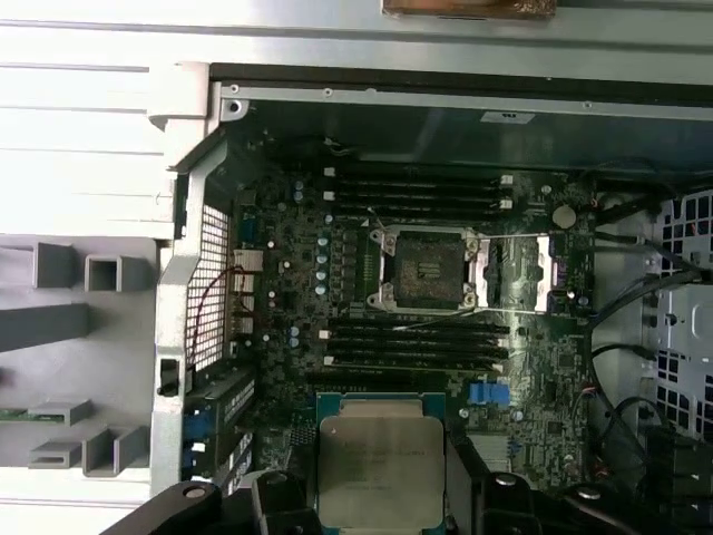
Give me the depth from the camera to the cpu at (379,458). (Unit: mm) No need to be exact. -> 149mm
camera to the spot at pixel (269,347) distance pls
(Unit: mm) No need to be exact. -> 379mm
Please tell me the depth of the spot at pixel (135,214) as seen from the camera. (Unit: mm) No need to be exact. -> 405mm
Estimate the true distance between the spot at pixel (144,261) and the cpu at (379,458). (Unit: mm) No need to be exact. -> 324mm
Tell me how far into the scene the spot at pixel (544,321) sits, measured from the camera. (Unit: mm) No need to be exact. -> 379mm
